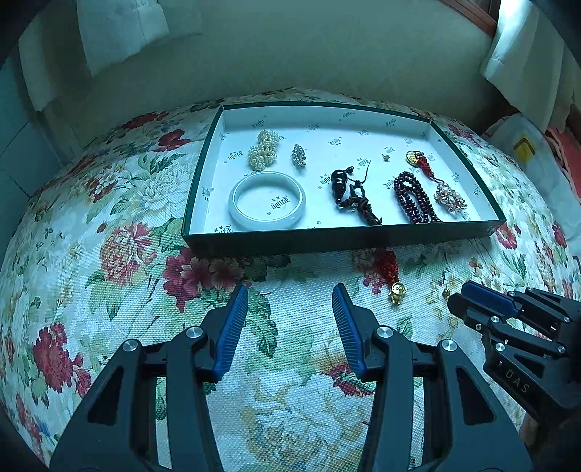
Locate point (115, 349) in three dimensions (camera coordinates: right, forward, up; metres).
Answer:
(-0.139, 0.119, -0.091)

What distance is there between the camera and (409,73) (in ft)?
1.35

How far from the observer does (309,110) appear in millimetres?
270

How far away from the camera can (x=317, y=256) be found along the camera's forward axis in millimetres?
176

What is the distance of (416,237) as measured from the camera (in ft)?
0.56

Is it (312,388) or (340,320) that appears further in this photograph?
(312,388)

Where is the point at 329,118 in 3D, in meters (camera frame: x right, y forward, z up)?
(0.055, 0.281, 0.164)

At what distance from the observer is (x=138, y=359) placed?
0.181 feet

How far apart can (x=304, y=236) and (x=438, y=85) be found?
0.66 meters

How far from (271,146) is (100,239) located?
21.7 centimetres

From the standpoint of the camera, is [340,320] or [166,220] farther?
[166,220]

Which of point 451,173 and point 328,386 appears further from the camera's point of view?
point 451,173

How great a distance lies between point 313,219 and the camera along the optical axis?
0.638 ft

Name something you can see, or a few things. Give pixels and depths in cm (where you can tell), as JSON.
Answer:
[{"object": "floral cloth", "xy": [145, 290], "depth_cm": 15.1}, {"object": "green tray", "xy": [341, 238], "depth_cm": 15.9}, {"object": "pearl-and-gold brooch", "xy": [449, 196], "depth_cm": 21.1}, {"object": "dark gourd pendant", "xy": [354, 196], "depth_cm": 20.4}, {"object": "white bangle", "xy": [267, 200]}, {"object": "dark red bead string", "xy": [412, 196]}]

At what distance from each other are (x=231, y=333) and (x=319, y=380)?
0.271 feet

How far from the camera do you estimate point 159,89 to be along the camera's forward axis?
1.175 ft

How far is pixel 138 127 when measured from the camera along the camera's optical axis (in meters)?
0.34

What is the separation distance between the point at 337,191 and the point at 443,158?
0.21 m
